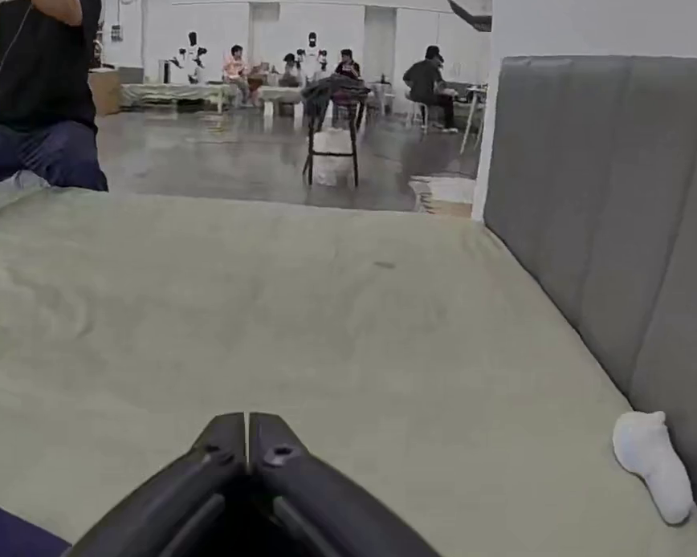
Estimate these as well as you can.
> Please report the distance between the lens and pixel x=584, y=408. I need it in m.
The photo places pixel x=584, y=408 at a depth of 0.477 m.
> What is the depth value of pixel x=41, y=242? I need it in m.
In camera coordinates, pixel x=41, y=242 has a depth of 0.690 m.
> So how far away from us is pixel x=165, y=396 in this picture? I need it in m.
In this image, the depth of pixel x=165, y=396 is roughly 0.419 m.
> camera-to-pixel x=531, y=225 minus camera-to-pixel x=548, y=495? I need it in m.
Compared with pixel x=548, y=495, pixel x=531, y=225 is farther from the lens by 0.432 m.
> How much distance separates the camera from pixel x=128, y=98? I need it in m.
In this image, the depth of pixel x=128, y=98 is roughly 7.213 m.
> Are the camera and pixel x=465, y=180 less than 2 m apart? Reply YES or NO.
NO
